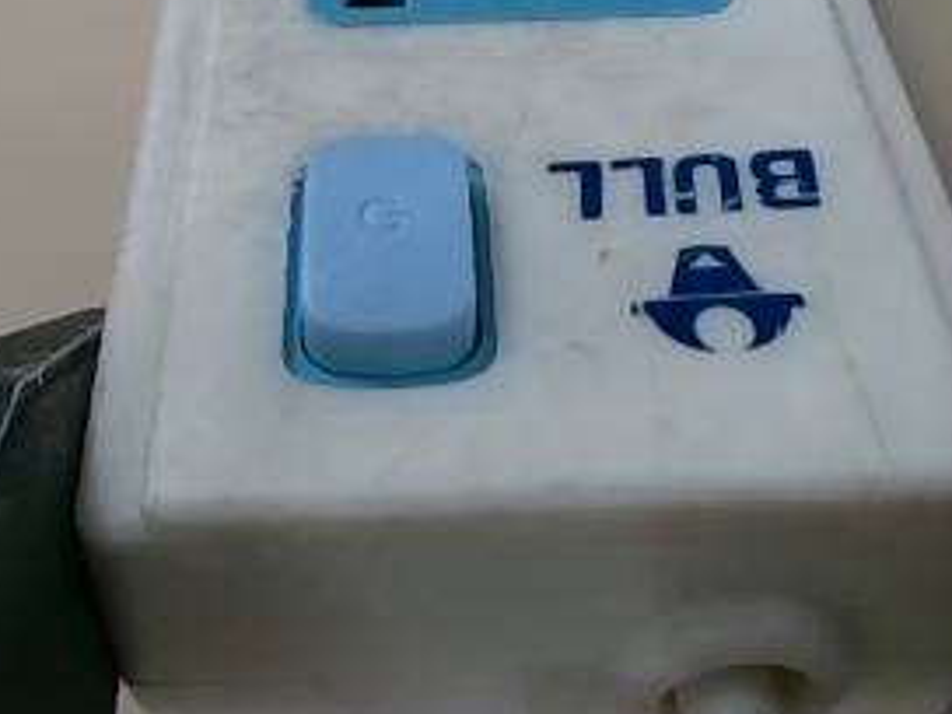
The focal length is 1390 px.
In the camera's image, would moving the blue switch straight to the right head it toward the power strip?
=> Yes.
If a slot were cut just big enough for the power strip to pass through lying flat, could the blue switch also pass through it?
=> Yes.
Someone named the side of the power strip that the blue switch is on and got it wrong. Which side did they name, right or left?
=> Right.
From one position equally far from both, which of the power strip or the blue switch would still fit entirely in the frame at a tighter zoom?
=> The blue switch.
